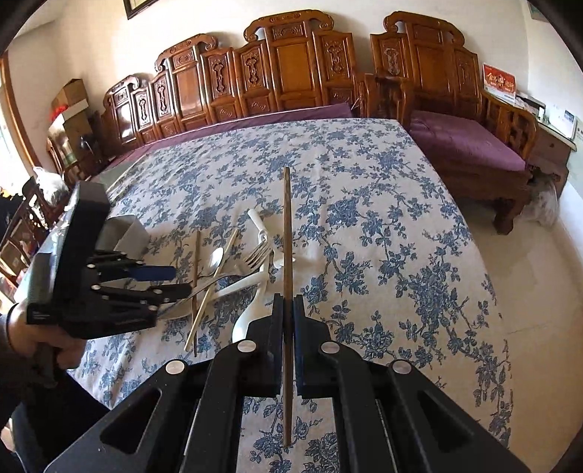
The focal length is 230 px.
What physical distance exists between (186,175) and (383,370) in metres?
0.589

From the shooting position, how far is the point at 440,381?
15.1 centimetres

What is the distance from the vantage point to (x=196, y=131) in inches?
48.94

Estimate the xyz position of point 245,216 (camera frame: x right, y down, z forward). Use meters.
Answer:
(-0.073, -0.033, 0.364)

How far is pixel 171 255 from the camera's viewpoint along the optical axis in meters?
0.330

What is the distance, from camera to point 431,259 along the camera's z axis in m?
0.250

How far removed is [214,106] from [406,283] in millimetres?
1483

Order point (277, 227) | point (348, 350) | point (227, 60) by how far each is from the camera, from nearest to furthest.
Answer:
1. point (348, 350)
2. point (277, 227)
3. point (227, 60)

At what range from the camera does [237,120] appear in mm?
1208

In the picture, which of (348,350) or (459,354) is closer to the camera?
(348,350)

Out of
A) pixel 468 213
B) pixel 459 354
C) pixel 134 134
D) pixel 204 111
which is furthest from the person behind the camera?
pixel 134 134

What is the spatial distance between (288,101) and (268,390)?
138.8cm

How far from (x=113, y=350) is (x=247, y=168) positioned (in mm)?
433

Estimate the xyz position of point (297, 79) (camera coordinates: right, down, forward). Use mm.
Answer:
(37, -897, 1086)

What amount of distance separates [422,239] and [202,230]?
0.331 meters

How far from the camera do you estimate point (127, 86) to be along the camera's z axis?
1.178m

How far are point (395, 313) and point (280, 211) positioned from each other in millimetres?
227

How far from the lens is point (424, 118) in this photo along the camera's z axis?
839 millimetres

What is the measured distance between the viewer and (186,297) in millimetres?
225

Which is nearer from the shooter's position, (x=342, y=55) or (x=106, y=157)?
(x=342, y=55)

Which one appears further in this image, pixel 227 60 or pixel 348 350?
pixel 227 60

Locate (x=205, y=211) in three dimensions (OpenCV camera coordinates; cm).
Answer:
(-15.5, -4.6, 39.2)

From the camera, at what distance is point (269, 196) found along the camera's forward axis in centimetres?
39.2
